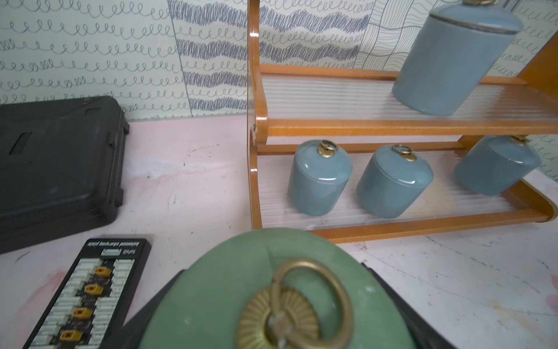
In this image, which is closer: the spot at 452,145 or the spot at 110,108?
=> The spot at 110,108
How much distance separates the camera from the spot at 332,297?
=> 6.8cm
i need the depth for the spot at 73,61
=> 34.8cm
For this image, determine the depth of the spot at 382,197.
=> 26.7cm
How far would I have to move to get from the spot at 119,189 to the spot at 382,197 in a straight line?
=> 37.0cm
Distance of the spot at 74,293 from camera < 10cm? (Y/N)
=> N
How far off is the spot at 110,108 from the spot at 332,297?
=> 42.3cm
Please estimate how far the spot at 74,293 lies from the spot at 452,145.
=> 66.1cm
